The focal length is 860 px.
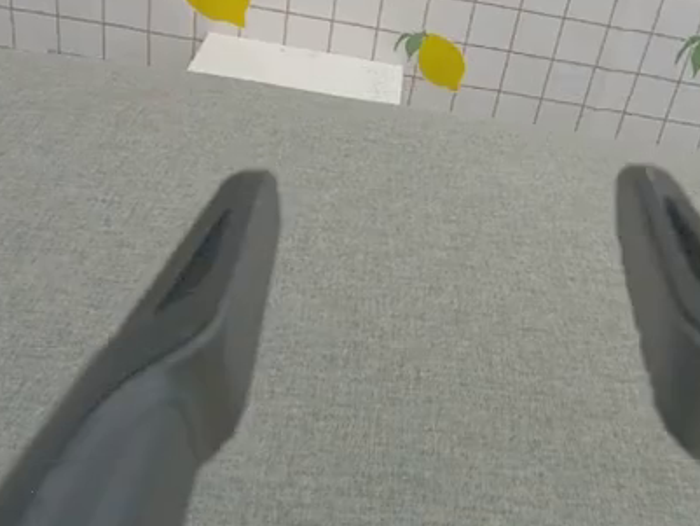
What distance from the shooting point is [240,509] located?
0.759 feet

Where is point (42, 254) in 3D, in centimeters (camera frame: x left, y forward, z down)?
(10.4, 29.9, -0.4)

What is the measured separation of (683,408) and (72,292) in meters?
0.236

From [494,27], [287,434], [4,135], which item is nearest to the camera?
[287,434]

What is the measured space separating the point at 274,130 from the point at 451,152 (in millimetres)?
82

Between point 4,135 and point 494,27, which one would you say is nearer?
point 4,135

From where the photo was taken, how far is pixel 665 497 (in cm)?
24.6

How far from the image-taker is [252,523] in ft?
0.750

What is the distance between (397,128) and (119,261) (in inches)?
6.31

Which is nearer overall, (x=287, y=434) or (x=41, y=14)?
(x=287, y=434)

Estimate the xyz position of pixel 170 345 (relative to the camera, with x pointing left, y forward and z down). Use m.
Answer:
(0.017, 0.084, 0.007)

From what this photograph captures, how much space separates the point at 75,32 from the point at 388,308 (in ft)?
2.510

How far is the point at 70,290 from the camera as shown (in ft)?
0.940

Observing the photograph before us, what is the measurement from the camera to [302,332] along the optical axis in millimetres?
280

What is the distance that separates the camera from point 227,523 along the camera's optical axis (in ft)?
0.749

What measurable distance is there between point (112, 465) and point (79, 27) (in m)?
0.948

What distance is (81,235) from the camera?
12.13 inches

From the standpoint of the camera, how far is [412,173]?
1.206 feet

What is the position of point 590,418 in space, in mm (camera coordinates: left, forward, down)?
(-74, 265, 47)

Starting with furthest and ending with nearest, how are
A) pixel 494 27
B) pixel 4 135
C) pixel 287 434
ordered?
1. pixel 494 27
2. pixel 4 135
3. pixel 287 434

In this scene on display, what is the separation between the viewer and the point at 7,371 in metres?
0.259

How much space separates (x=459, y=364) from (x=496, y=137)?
169 millimetres
